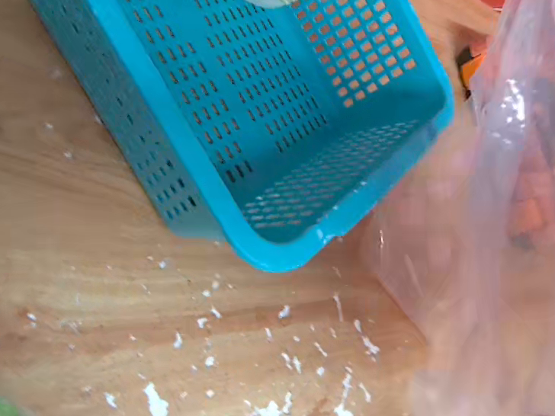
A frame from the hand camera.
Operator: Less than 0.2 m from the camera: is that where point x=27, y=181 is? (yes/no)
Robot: no
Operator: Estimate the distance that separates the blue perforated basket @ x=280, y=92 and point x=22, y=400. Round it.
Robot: 0.26 m
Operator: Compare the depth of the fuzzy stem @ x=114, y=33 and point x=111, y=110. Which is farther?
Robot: no fuzzy stem in this image
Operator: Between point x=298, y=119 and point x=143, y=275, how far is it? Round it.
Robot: 0.18 m
